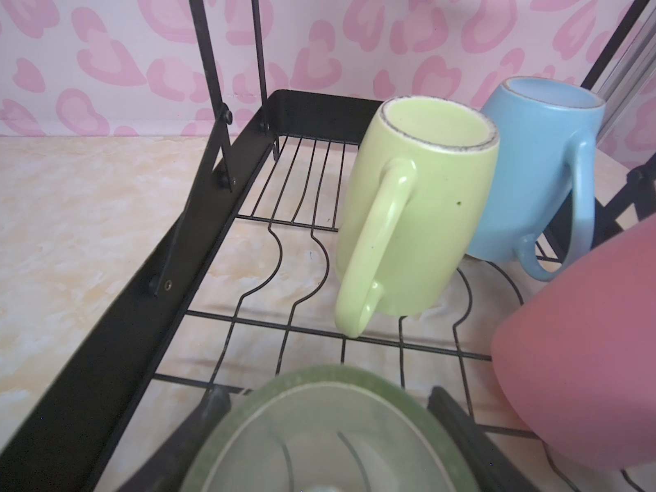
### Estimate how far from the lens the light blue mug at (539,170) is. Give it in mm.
167mm

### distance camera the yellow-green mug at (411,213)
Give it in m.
0.127m

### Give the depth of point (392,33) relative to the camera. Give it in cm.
35.8cm

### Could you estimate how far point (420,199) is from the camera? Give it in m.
0.124m

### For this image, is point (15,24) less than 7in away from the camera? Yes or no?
No

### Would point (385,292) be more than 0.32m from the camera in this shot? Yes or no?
No

